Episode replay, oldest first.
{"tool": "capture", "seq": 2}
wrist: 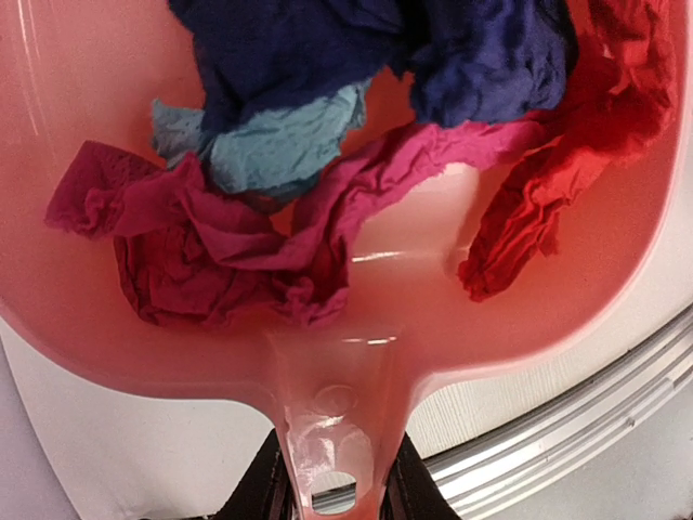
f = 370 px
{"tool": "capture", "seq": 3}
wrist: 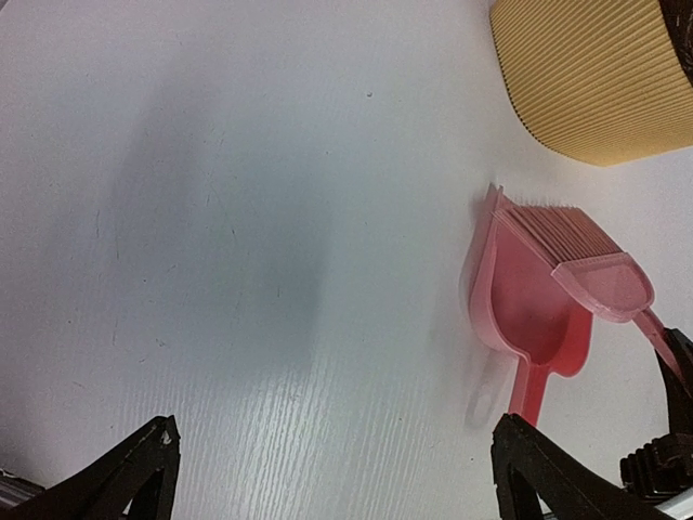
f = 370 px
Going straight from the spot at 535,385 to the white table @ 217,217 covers two hundred fifty-seven millimetres.
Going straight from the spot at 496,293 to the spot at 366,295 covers one hundred ten millimetres.
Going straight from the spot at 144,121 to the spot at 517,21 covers three hundred thirty-three millimetres.
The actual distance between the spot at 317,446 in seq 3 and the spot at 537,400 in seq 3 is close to one hundred sixty-five millimetres.
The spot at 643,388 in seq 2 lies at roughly three hundred eleven millimetres from the camera.
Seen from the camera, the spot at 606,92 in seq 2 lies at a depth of sixty-four millimetres.
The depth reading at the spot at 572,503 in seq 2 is three hundred seven millimetres.
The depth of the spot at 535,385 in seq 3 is two hundred forty millimetres.
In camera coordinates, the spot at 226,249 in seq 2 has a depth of sixty millimetres.
